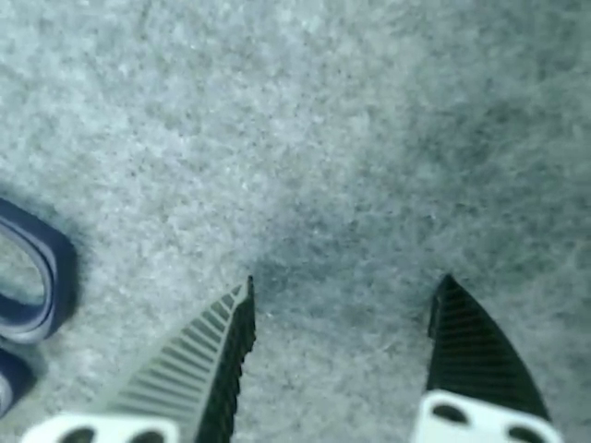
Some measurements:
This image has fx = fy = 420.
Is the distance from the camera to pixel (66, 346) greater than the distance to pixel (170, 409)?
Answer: Yes.
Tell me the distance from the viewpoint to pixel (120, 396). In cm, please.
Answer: 8.3cm.
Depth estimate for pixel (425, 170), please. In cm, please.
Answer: 13.0cm.
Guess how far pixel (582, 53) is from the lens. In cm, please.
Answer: 11.8cm.
